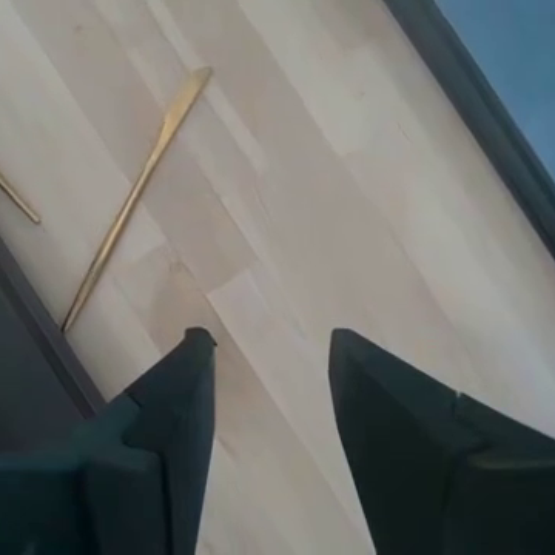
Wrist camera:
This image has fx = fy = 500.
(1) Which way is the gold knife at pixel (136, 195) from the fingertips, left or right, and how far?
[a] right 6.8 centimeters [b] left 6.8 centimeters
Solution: b
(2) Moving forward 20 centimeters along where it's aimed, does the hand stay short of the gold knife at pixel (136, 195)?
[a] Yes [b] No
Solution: a
